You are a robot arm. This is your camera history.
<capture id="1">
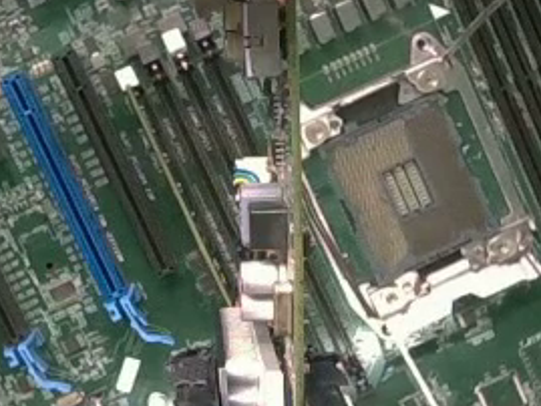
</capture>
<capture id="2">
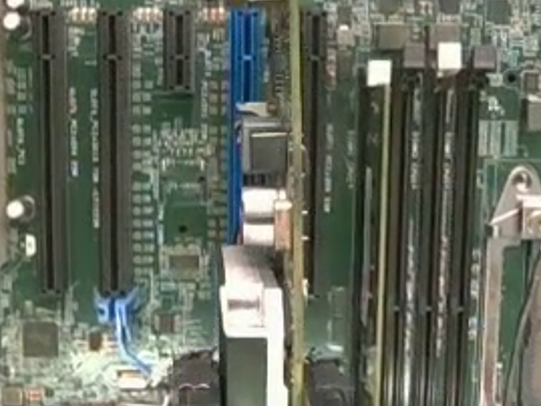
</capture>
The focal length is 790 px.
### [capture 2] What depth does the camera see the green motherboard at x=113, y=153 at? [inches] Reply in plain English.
Close to 9.6 in.

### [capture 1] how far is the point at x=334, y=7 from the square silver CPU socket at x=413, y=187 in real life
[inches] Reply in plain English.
About 2.9 in.

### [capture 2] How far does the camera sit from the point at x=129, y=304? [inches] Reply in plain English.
Maybe 10.1 in.

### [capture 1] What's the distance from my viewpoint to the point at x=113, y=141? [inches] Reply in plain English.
11.3 in.

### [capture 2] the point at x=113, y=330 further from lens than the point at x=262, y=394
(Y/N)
Y.

